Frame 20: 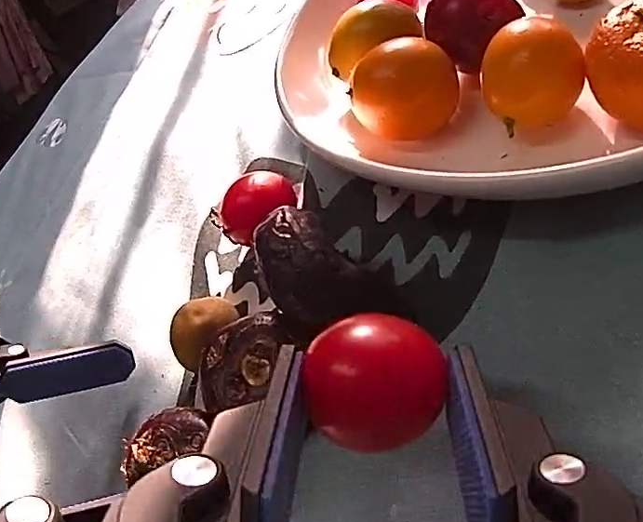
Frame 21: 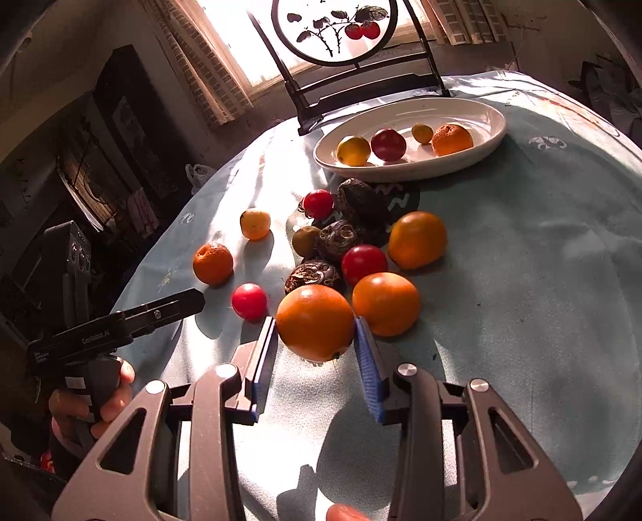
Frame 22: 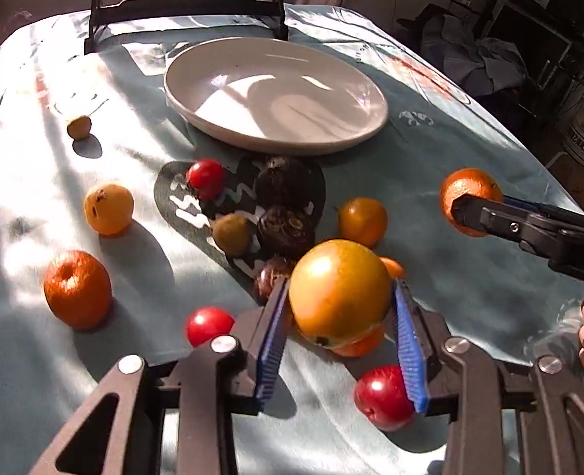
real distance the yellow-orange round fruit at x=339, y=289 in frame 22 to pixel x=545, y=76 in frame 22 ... 152.3 centimetres
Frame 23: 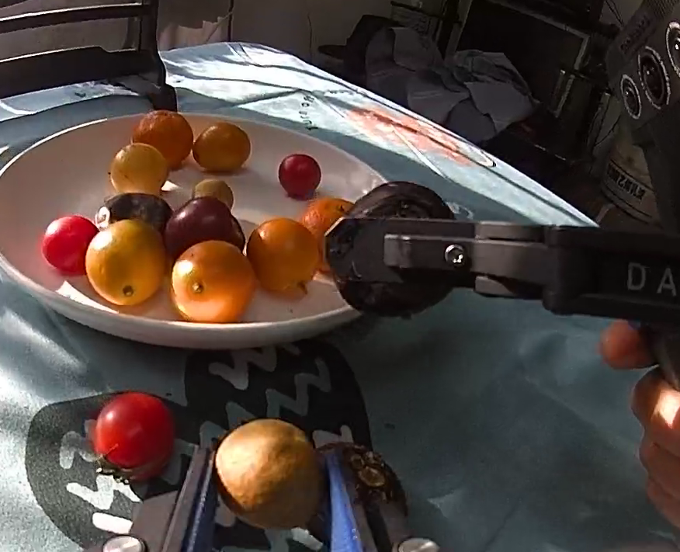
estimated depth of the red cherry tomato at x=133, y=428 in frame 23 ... 14.5 centimetres
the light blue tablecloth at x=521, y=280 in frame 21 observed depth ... 11.2 centimetres
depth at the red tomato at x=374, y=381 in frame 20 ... 11.1 centimetres
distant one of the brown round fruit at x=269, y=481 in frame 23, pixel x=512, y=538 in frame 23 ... Pixel x=512, y=538 in frame 23
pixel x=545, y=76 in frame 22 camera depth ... 92.6 centimetres
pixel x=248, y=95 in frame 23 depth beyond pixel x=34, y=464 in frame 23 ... 37.0 centimetres
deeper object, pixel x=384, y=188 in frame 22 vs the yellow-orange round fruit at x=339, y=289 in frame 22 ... Pixel x=384, y=188 in frame 22
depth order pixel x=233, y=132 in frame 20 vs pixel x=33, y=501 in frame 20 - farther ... Pixel x=233, y=132 in frame 20
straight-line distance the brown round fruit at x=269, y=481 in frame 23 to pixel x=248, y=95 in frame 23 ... 48.7 centimetres
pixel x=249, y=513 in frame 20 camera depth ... 7.8 centimetres
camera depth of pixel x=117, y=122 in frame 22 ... 28.1 centimetres
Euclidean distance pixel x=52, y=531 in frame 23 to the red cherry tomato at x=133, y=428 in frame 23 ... 4.9 centimetres
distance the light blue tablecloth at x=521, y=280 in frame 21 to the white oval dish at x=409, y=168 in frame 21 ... 12.9 centimetres
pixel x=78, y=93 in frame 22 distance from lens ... 29.5 centimetres
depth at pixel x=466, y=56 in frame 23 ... 132.6 centimetres
